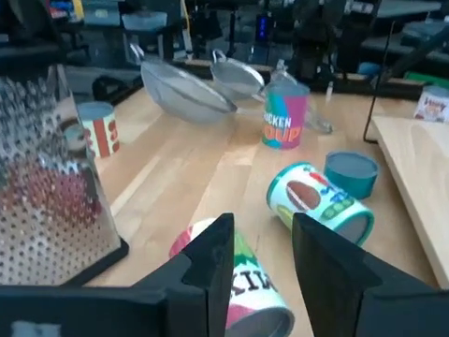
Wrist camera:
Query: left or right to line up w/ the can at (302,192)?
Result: Right
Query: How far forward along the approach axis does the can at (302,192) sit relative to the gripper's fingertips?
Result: About 0.162 m
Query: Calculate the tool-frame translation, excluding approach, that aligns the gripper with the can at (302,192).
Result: 0.053 m right / 0.059 m down
